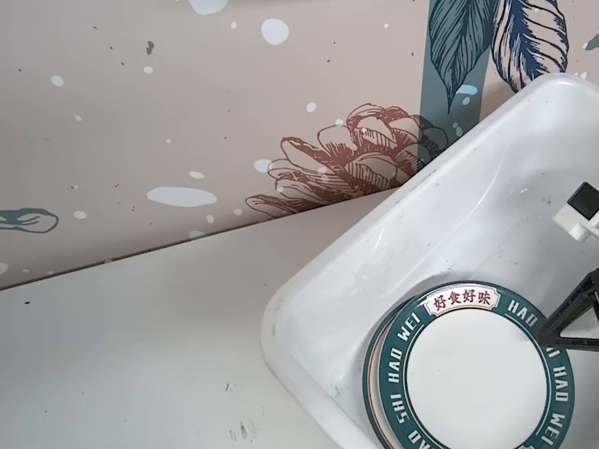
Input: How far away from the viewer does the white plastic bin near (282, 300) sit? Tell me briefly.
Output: 0.303 metres or so.
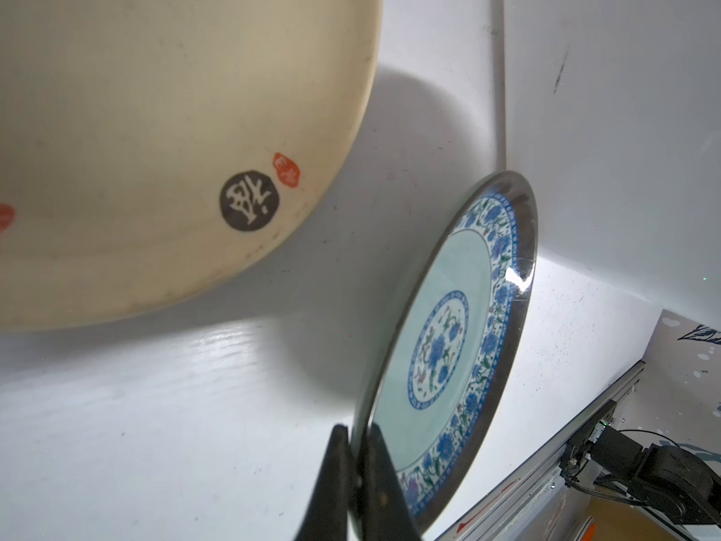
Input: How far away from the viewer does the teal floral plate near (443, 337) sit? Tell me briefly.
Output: 0.146 metres or so.
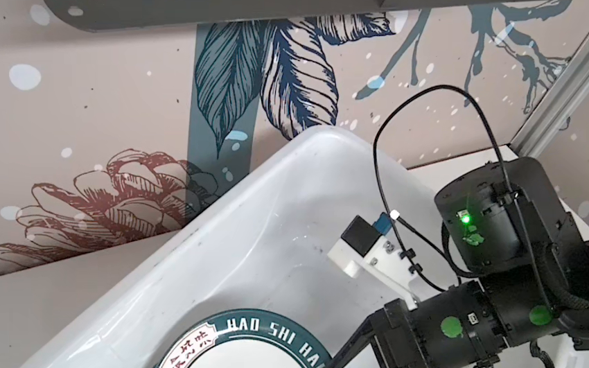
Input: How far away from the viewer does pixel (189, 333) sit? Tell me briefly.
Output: 0.418 metres or so.
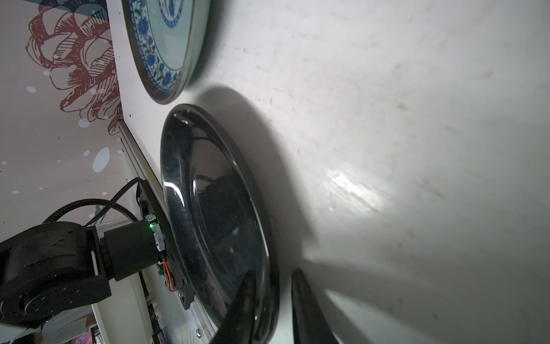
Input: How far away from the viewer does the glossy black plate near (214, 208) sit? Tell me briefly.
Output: 0.139 metres or so.
